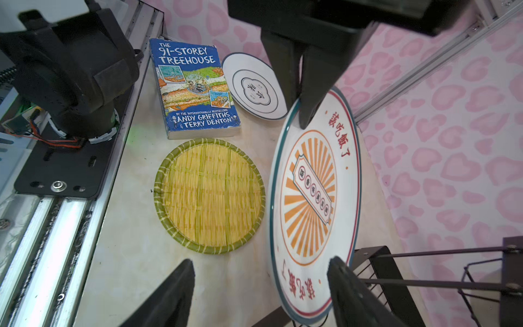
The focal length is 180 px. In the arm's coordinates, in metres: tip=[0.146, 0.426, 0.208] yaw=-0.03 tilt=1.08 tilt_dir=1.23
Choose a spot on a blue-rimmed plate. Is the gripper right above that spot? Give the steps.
Blue-rimmed plate: pixel (315, 196)
Going straight down, the gripper lands at: (185, 276)
Offset right in the picture ≈ 0.084 m
Offset up in the picture ≈ 0.063 m
Picture right, in the arm's axes = (cos(yaw), sin(yaw)) = (cos(-0.03), sin(-0.03)) = (1.000, -0.030)
Picture up, in the arm's axes = (-sin(yaw), cos(yaw)) = (0.030, 1.000)
Move = offset right × picture right + offset up × picture up = 0.084 × (1.000, -0.030) + 0.063 × (0.030, 1.000) = (0.086, 0.060) m
Goal = tip + move = (0.146, 0.426) + (0.086, 0.060) = (0.232, 0.486) m
Length of the move = √(0.086² + 0.060²) = 0.105 m
Lined up (within 0.02 m)? 0.105 ≥ 0.02, so no
